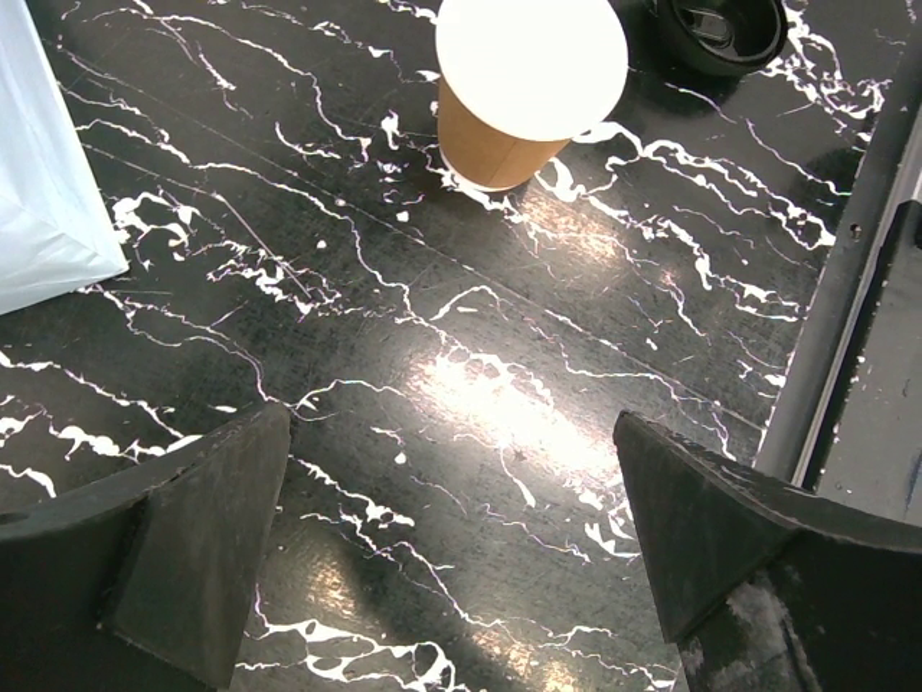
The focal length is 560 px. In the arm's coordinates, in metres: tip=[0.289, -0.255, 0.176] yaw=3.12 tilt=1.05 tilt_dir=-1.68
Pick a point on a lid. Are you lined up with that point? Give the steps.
Lid: at (536, 68)
Going straight down, the gripper lands at: (410, 437)
Offset right in the picture ≈ 0.043 m
Offset up in the picture ≈ 0.159 m
Picture right, in the arm's axes = (cos(yaw), sin(yaw)) = (cos(3.12), sin(3.12)) = (-1.000, 0.022)
Picture up, in the arm's axes = (-sin(yaw), cos(yaw)) = (-0.022, -1.000)
Move = offset right × picture right + offset up × picture up = 0.043 × (-1.000, 0.022) + 0.159 × (-0.022, -1.000) = (-0.046, -0.158) m
New position = tip + move = (0.289, -0.255) + (-0.046, -0.158) = (0.243, -0.413) m
Distance to move = √((-0.046)² + (-0.158)²) = 0.165 m
Lined up (within 0.02 m)? 0.165 ≥ 0.02, so no
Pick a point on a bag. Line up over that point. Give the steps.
Bag: at (59, 244)
Going straight down, the gripper lands at: (410, 437)
Offset right in the picture ≈ -0.156 m
Offset up in the picture ≈ 0.077 m
Picture right, in the arm's axes = (cos(yaw), sin(yaw)) = (cos(3.12), sin(3.12)) = (-1.000, 0.022)
Picture up, in the arm's axes = (-sin(yaw), cos(yaw)) = (-0.022, -1.000)
Move = offset right × picture right + offset up × picture up = -0.156 × (-1.000, 0.022) + 0.077 × (-0.022, -1.000) = (0.154, -0.080) m
New position = tip + move = (0.289, -0.255) + (0.154, -0.080) = (0.443, -0.335) m
Distance to move = √(0.154² + (-0.080)²) = 0.174 m
Already lined up (within 0.02 m)? 0.174 ≥ 0.02, so no
